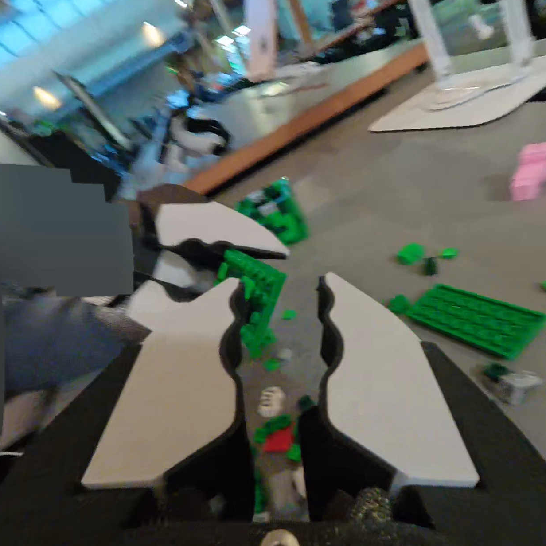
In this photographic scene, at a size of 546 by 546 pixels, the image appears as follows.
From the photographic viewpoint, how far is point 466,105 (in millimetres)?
453

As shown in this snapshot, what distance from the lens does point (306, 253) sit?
13.96 inches

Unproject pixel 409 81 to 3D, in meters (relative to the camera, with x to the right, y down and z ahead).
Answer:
(0.261, -0.357, 0.706)

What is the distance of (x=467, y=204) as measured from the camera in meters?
0.291

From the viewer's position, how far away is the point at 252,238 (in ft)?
0.602

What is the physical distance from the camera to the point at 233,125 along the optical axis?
1068 millimetres

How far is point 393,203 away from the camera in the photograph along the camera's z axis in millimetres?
352

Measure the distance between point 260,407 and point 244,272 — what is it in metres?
0.095

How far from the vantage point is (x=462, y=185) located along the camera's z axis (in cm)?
31.9

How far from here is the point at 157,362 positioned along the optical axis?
3.41 inches

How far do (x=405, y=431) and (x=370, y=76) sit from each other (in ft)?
2.506

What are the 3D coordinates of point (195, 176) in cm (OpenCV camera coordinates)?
(-14.3, -17.6, 69.6)

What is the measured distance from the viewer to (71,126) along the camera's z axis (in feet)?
16.929

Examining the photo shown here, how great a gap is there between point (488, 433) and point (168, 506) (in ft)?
0.203

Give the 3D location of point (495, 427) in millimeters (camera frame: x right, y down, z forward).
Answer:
(45, 31, 67)

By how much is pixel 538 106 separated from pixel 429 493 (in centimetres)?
44.7
